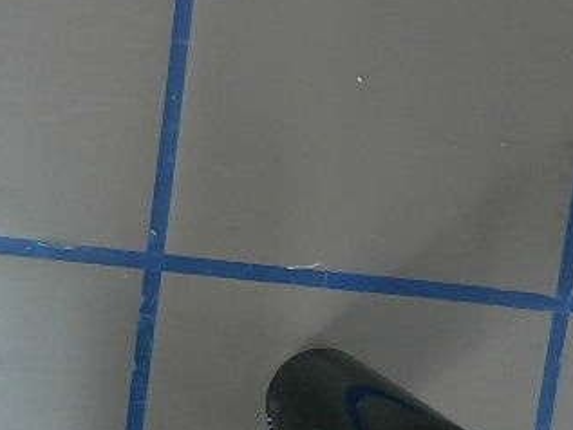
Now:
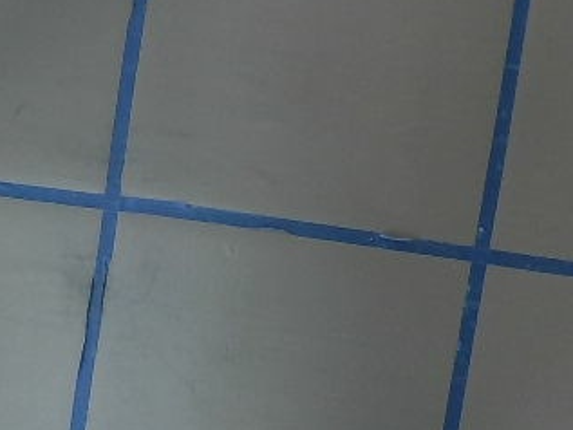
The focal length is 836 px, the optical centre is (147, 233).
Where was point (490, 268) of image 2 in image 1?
[166, 275]
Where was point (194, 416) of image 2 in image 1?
out of view
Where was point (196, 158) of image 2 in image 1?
out of view
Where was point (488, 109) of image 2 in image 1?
[156, 92]
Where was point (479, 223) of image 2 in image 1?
[151, 225]
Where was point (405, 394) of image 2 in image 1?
[77, 425]
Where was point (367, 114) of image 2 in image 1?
[16, 101]
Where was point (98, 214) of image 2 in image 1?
out of view
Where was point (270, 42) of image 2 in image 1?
out of view
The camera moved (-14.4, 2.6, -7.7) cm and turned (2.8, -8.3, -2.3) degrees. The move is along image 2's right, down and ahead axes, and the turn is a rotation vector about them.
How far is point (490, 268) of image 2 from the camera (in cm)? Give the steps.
Same point in image 1: (166, 275)
Lens distortion: small
Without the rotation = (166, 275) rotated by (-2.8, 8.3, 2.3) degrees = (286, 320)
Disparity in x = 286 - 490 = -204 px
Pixels from centre = 286 - 147 = 139 px
Depth = (focal length × move right - pixels from centre × move ahead) / disparity = (836 × (-14.4) - 139 × (-7.7)) / (-204) = (-12038.4 - (-1070.3)) / (-204) = -10968.1 / (-204) = 53.8 cm
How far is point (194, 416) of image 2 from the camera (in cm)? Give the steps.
Same point in image 1: out of view, so can't triangulate
Estimated depth ≈ 55.3 cm
